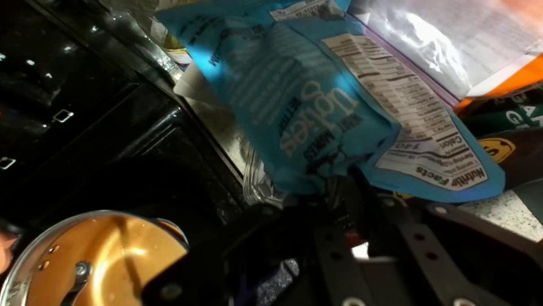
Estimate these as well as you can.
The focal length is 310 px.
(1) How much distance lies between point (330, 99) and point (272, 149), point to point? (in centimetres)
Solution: Approximately 3.9 cm.
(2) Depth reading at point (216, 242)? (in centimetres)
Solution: Approximately 10.1 cm.
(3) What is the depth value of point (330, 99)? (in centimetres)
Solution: Approximately 15.7 cm.
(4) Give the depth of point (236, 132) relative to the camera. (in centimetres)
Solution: Approximately 48.6 cm.
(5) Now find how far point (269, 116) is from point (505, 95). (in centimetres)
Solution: Approximately 22.7 cm.
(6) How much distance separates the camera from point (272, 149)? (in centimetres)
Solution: Approximately 16.1 cm.
